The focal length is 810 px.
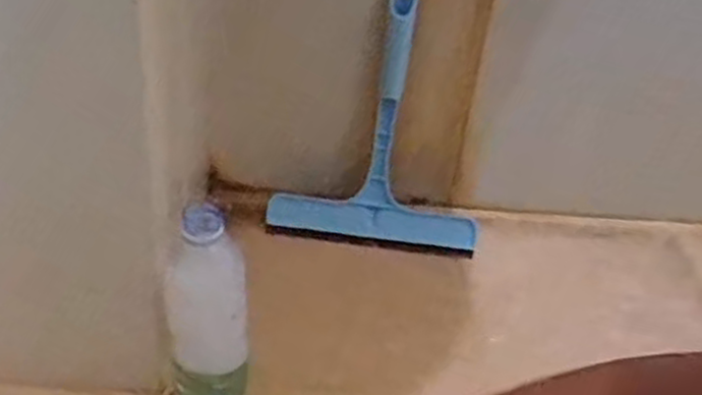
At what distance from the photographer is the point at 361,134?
0.93m

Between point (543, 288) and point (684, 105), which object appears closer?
point (543, 288)

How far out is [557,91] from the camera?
3.365 feet

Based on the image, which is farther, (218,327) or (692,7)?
(692,7)

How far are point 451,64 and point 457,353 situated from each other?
0.35 metres

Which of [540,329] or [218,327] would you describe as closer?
[218,327]

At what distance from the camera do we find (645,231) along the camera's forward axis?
106.9 cm

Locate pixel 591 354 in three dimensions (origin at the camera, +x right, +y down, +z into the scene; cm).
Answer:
(25.5, 16.7, 86.5)

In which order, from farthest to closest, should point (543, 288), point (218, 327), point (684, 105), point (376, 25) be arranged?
point (684, 105)
point (543, 288)
point (376, 25)
point (218, 327)

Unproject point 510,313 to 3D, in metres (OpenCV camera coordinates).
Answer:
(0.172, 0.125, 0.880)

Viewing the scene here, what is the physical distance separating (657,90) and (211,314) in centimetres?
64.8

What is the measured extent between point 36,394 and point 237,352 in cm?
20.3

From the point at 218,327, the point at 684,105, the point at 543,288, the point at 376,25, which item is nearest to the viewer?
the point at 218,327

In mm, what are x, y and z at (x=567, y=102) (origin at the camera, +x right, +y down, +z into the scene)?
(276, -121, 1038)

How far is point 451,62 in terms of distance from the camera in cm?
97.9

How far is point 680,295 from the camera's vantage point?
957 millimetres

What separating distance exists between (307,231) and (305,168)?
7.8 centimetres

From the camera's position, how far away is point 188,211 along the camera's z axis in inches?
24.20

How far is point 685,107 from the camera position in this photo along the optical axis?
40.47 inches

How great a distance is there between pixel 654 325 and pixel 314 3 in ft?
1.71

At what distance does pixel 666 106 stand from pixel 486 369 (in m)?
0.43

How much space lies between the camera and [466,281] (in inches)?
35.81

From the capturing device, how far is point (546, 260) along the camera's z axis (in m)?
0.97
